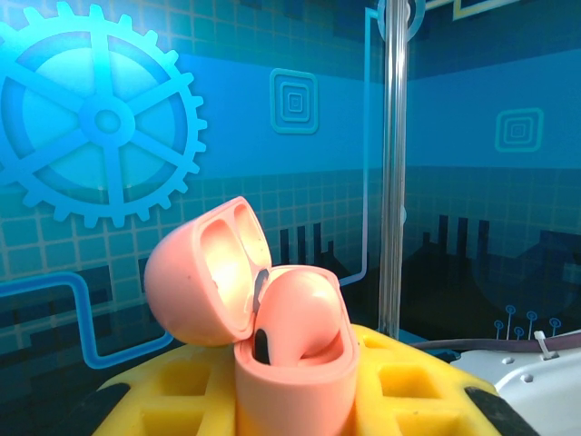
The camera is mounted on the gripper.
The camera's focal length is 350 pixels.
Say the depth of the spot at pixel <522, 235>. Give it in millimetres. Leave out the unit. 656
Say the depth of the spot at pixel <61, 163>. Give it in millimetres. Leave out the unit. 450
Say the depth of the spot at pixel <233, 145>. Give it in millimetres. Leave out the unit. 599
Say the depth of the spot at pixel <507, 277>. Give it in millimetres. Leave out the unit. 687
Say the depth of the spot at pixel <497, 132>. Give it in millimetres. Leave out the unit. 666
Say the depth of the spot at pixel <74, 341>. Give it in millimetres. Leave out the unit. 481
